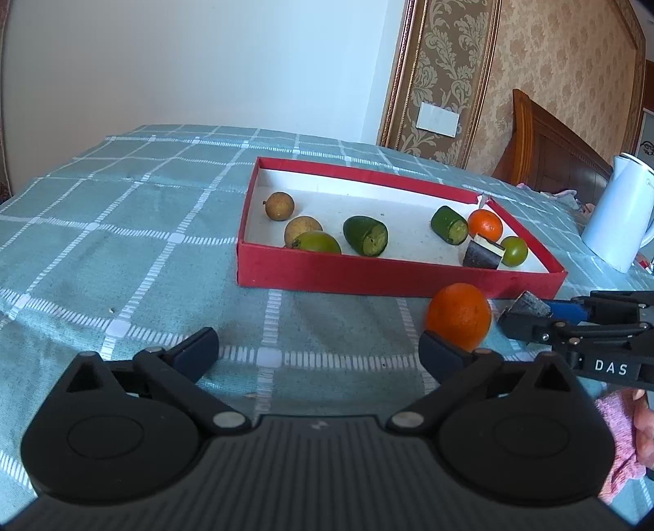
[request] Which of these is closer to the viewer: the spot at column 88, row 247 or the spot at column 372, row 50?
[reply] The spot at column 88, row 247
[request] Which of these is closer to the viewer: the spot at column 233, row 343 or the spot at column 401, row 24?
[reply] The spot at column 233, row 343
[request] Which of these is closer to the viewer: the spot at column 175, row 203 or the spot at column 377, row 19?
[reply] The spot at column 175, row 203
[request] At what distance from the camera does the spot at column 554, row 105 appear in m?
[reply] 1.030m
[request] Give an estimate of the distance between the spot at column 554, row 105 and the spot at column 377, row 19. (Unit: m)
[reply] 1.050m
